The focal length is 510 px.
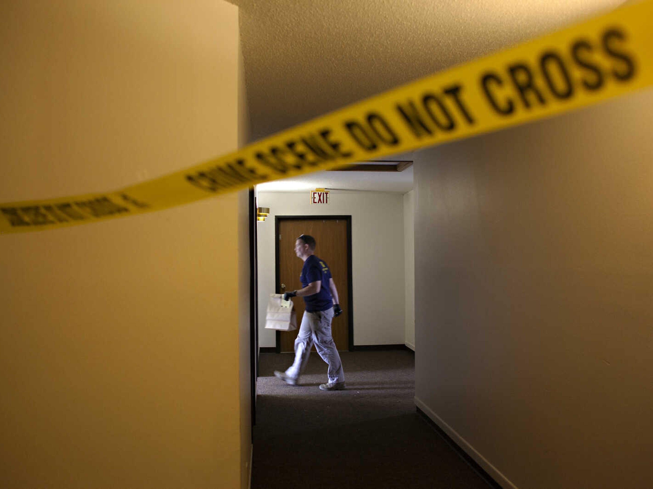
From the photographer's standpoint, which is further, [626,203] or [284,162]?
[626,203]

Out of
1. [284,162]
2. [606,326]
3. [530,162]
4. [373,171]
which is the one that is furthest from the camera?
[373,171]

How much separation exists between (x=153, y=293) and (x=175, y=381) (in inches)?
12.4

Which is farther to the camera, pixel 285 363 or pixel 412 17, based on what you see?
pixel 285 363

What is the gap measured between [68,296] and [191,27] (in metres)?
1.00

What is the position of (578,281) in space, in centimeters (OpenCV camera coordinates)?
(108, 16, 217)

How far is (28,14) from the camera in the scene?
165 cm

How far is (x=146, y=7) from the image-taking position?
5.75 feet

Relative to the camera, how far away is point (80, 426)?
169 centimetres

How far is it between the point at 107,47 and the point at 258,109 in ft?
6.44

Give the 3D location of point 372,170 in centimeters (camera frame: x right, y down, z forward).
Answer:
(50, -81, 559)

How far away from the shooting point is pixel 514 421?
274cm

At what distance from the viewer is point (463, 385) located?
3439 mm

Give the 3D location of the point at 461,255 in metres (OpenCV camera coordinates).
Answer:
(0.91, 0.07, 3.46)

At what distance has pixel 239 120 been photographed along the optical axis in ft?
6.85

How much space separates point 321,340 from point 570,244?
321cm

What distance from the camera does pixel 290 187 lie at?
7.02m

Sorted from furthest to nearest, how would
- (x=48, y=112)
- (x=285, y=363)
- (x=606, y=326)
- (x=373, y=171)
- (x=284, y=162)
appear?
(x=285, y=363) > (x=373, y=171) > (x=606, y=326) > (x=48, y=112) > (x=284, y=162)

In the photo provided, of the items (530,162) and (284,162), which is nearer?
(284,162)

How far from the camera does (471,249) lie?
3283 mm

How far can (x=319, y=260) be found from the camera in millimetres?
5263

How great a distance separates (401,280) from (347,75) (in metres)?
5.05

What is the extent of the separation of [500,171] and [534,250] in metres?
0.59
